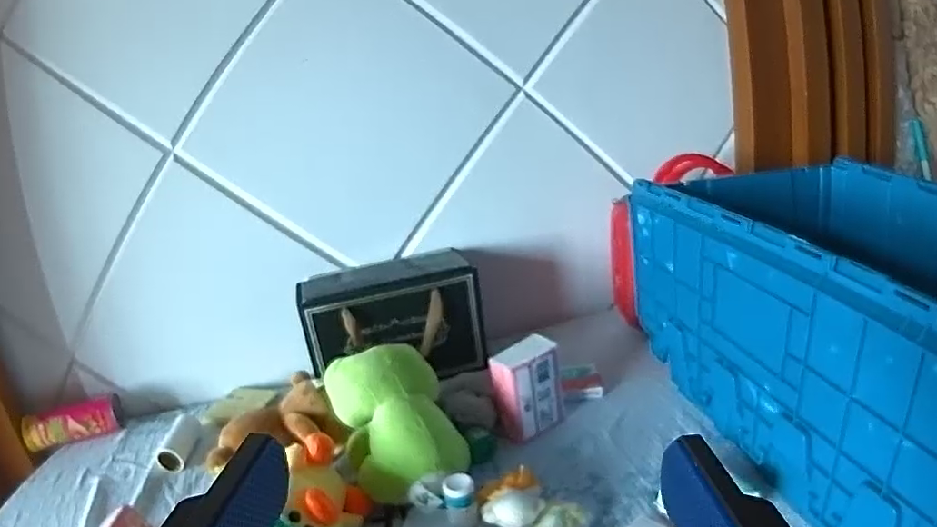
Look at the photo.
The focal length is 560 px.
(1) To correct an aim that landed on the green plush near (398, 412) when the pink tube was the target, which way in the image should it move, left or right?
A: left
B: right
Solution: A: left
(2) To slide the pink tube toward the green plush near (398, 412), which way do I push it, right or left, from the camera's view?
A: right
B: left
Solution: A: right
